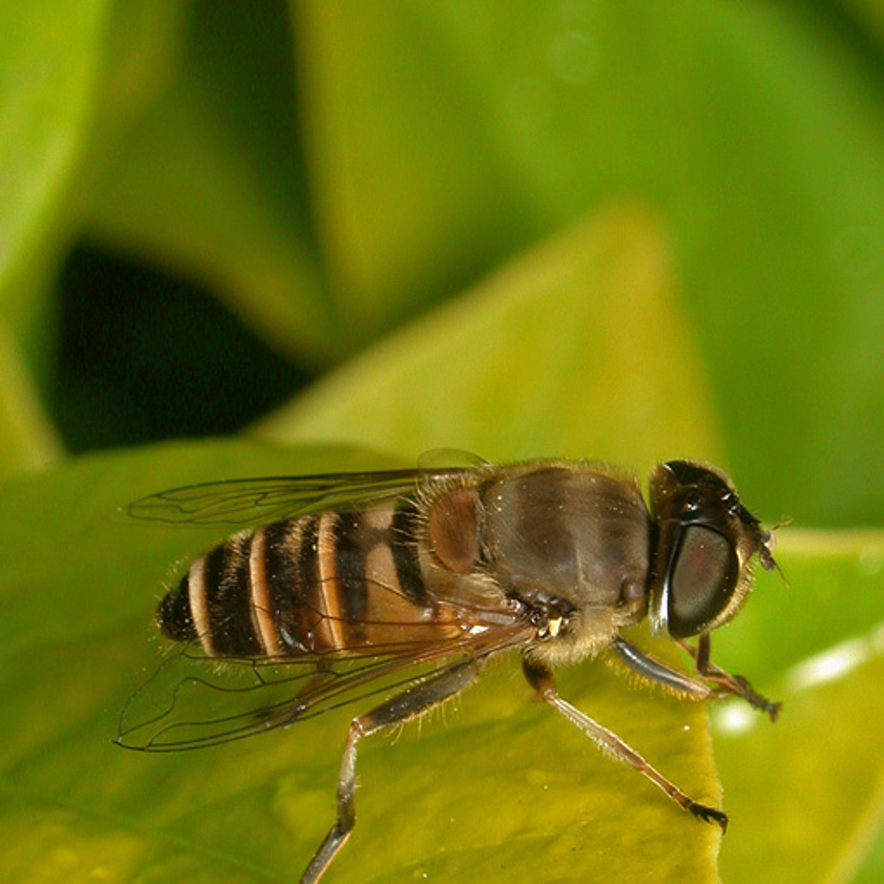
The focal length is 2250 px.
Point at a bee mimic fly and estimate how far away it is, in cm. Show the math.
Pixel: (442, 602)
Opposite edges: (172, 638), (770, 550)
Span in the image = √((770 - 172)² + (638 - 550)²) = 604 px
Physical span ≈ 1.1 cm
Distance from the camera = focal length · physical span / span in the image = 2250 · 1.1 / 604 = 4.1 cm
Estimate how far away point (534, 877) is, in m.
0.034
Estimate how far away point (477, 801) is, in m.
0.035
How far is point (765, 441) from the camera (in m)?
0.057
